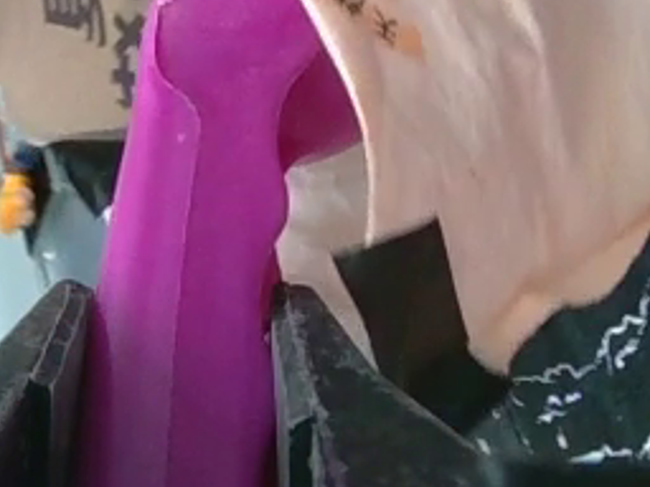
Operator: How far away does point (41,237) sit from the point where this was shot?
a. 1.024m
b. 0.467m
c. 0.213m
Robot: a. 1.024m
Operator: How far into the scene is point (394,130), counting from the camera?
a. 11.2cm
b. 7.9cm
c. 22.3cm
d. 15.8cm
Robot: d. 15.8cm
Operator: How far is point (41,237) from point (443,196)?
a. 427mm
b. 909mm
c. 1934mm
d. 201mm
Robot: b. 909mm
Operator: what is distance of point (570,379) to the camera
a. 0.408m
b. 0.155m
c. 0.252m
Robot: a. 0.408m
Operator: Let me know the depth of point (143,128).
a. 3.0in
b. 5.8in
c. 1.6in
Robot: b. 5.8in
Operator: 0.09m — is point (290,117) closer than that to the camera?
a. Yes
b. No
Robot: b. No
